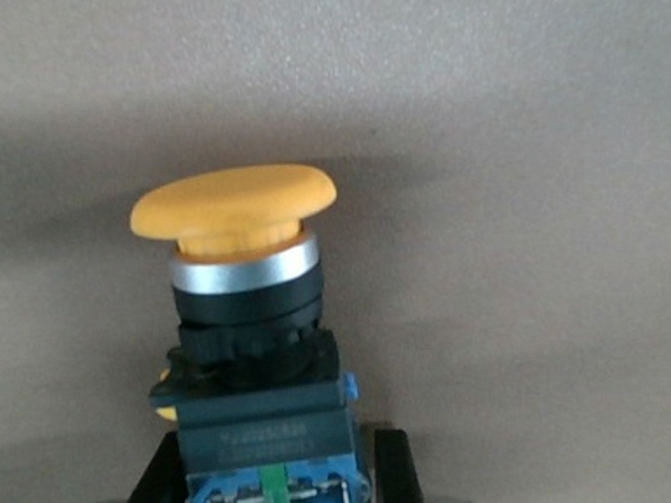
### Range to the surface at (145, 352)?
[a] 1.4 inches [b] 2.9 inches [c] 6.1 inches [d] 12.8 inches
c

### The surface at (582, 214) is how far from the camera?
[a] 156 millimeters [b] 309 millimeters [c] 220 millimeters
a

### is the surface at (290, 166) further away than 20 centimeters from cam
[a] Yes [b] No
b

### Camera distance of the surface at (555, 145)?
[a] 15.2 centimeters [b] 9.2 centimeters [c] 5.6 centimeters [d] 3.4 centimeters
a

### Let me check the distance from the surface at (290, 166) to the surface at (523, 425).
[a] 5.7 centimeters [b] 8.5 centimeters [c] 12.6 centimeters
b

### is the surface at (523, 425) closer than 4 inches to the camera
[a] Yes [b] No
b

